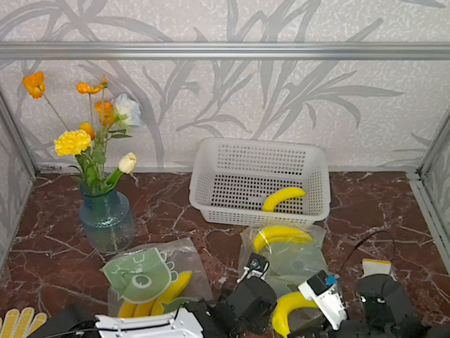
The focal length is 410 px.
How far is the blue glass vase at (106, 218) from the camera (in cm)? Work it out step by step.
Endpoints: (80, 218), (132, 218)
Actual size ≈ 12.1 cm
Apparent size = 132 - 80 = 52 px
Distance from the camera = focal length * actual size / apparent size = 410 * 12.1 / 52 = 95.4 cm
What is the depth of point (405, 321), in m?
0.59
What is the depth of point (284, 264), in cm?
100.8
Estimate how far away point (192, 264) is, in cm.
101.4
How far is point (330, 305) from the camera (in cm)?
68.0
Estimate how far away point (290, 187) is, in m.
1.19
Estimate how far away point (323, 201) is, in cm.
102.5
